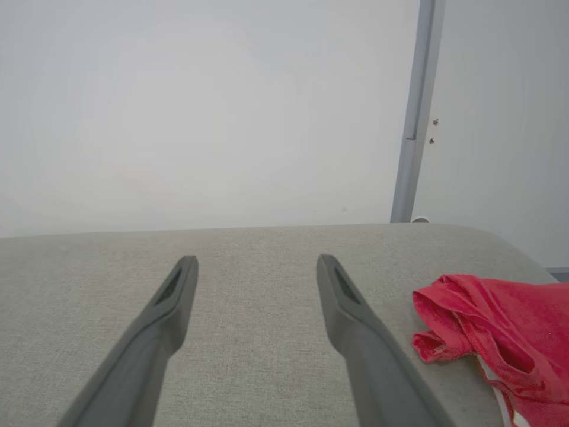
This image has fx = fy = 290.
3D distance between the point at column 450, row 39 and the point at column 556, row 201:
44.5 centimeters.
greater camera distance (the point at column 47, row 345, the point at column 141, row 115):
The point at column 141, row 115.
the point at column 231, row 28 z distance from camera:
49.9 centimeters.
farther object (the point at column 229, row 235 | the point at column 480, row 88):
The point at column 480, row 88.
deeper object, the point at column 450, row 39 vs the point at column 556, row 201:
The point at column 556, row 201.
